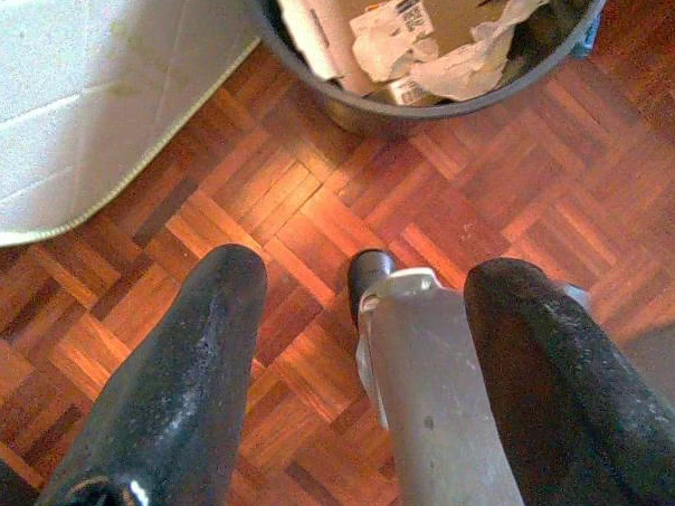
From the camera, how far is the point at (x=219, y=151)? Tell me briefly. Around 61.6 centimeters.
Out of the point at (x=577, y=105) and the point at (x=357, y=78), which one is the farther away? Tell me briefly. The point at (x=577, y=105).
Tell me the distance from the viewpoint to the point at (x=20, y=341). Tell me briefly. Looks like 62.4 centimeters.
